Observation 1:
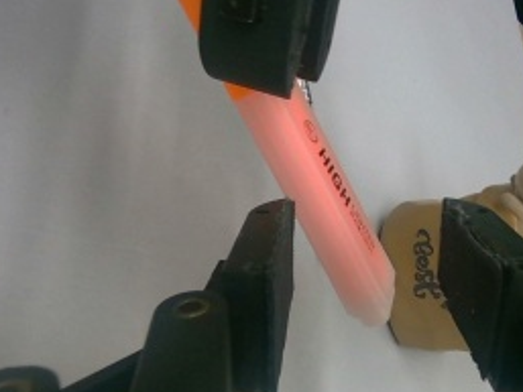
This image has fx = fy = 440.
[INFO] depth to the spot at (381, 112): 273 millimeters.
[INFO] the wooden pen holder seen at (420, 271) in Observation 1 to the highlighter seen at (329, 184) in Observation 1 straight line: 97 millimeters.
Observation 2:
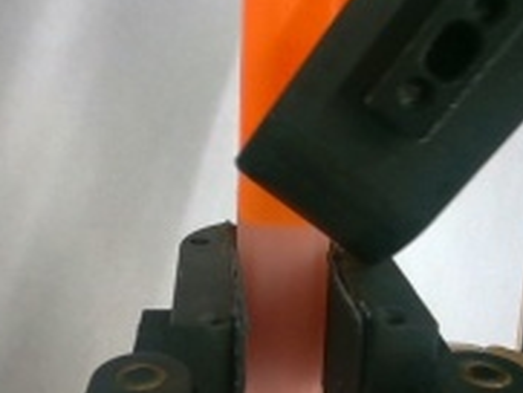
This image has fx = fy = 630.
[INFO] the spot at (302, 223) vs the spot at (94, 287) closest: The spot at (302, 223).
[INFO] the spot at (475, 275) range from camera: 393 millimeters.
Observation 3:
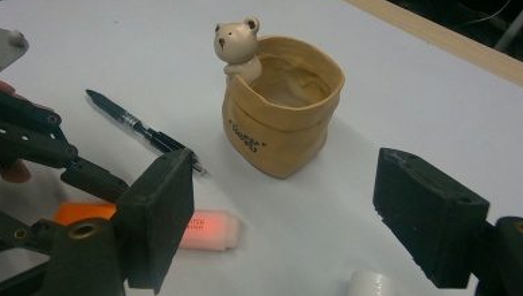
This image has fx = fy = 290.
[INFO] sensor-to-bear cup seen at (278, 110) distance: 171 millimeters.
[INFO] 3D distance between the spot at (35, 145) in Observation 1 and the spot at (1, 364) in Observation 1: 67 millimeters.
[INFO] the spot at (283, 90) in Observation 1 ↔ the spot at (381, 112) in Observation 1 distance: 184 millimeters.
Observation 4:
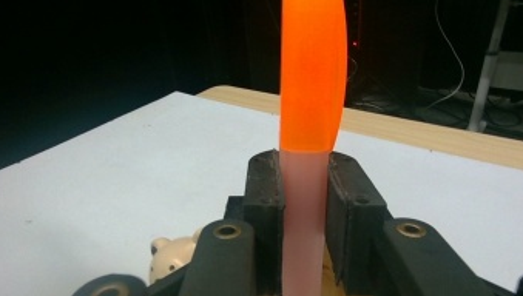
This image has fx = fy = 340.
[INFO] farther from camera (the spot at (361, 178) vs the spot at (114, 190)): The spot at (114, 190).
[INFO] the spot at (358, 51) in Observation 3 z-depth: 343 millimeters.
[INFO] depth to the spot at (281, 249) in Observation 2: 88 millimeters.
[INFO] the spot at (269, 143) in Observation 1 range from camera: 123 millimeters.
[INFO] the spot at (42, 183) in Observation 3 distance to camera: 216 millimeters.
